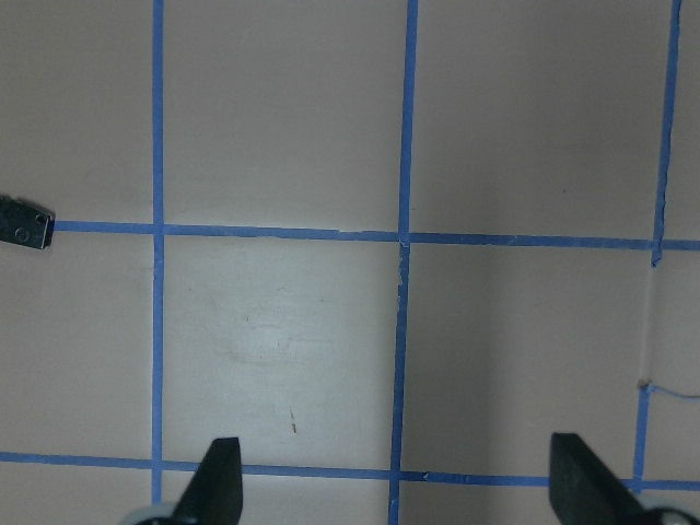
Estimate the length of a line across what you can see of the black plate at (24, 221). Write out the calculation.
Actual size ≈ 4.3 cm
Edges: (20, 245), (29, 201)
Size in pixels = √((29 - 20)² + (245 - 201)²) = 45 px
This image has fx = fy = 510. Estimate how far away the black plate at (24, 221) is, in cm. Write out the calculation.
Depth = focal length × actual size / size in pixels = 510 × 4.3 / 45 = 48.7 cm
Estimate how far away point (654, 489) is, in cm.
50.7
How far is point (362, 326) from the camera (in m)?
0.500
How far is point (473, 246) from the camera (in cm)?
49.2
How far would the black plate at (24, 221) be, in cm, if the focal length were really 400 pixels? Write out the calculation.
Depth = focal length × actual size / size in pixels = 400 × 4.3 / 45 = 38.2 cm
